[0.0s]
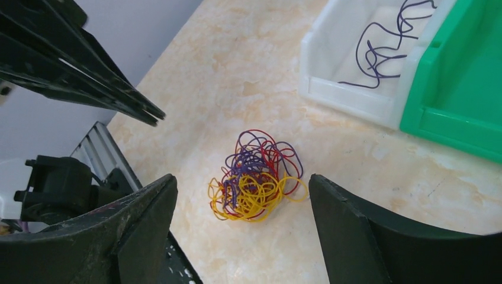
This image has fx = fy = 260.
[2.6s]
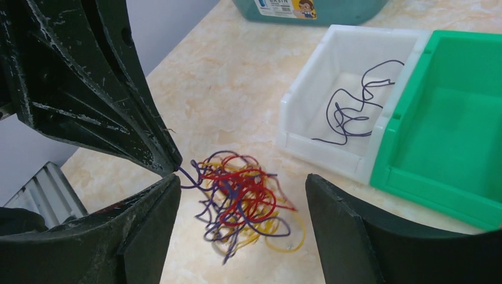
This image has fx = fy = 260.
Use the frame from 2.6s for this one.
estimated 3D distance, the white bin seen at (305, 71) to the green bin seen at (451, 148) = 7.4 in.
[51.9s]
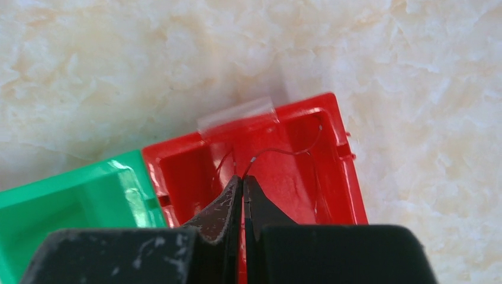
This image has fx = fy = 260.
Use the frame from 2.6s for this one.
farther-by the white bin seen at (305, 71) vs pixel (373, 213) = 9.3 in.
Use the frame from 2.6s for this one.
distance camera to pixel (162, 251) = 4.6 in.
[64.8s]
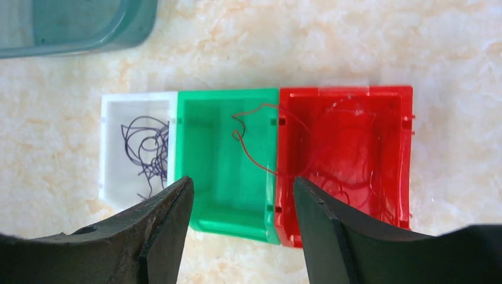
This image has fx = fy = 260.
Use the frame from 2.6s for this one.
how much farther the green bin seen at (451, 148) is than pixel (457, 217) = 2.2 in.
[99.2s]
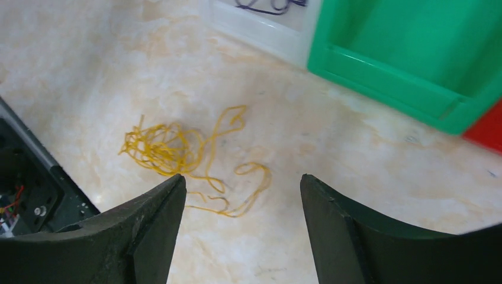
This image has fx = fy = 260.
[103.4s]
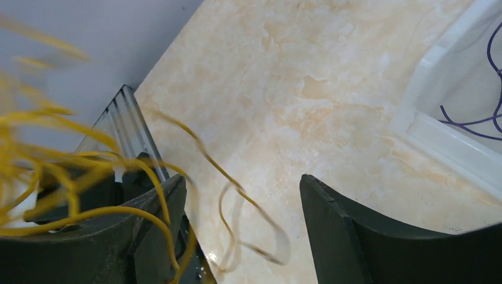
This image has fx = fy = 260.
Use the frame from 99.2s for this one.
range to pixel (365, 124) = 8.8 in.
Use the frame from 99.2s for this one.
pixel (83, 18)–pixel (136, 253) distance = 16.1 in.
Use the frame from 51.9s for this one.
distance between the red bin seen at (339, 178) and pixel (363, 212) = 1.0 in.
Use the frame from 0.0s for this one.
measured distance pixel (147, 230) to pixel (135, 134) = 18.6 in.
